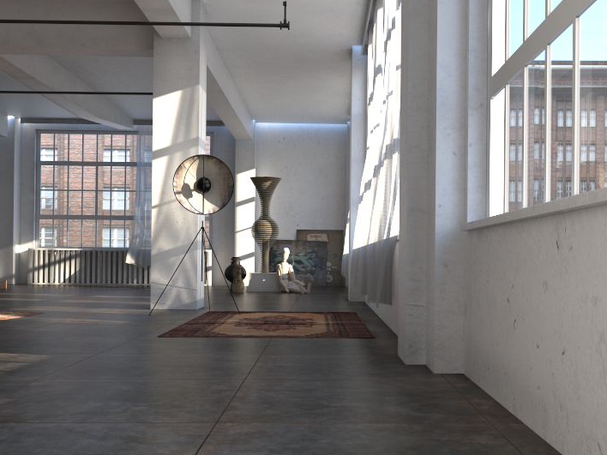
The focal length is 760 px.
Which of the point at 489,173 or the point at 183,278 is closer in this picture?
the point at 489,173

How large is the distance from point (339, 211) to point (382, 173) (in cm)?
1203

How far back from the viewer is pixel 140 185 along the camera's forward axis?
18.7m

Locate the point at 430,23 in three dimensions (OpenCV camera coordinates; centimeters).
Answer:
(79, -126, 469)

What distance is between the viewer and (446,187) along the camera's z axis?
4377 millimetres

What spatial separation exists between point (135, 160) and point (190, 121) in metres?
9.36

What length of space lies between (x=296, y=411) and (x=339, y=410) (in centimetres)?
19

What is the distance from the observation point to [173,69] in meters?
9.91

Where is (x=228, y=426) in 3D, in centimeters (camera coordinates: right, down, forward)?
(-29, 78, 296)

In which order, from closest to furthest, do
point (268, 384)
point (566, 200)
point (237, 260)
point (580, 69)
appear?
point (566, 200)
point (580, 69)
point (268, 384)
point (237, 260)

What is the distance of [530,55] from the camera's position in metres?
3.40

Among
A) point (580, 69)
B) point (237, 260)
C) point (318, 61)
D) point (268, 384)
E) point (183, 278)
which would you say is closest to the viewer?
point (580, 69)

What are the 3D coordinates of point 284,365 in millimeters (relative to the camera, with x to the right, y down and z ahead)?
(-117, 850, 4664)

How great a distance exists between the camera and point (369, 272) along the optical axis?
22.0 feet

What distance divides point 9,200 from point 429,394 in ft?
55.1

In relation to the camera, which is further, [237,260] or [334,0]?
[237,260]

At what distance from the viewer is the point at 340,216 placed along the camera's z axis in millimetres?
18694

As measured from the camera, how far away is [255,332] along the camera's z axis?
673cm

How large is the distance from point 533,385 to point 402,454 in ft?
2.21

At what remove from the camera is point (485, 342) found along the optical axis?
3738 mm

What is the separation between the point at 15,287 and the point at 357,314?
10013 millimetres

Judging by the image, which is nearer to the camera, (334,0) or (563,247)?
(563,247)

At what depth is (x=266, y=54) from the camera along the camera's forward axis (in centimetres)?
1246
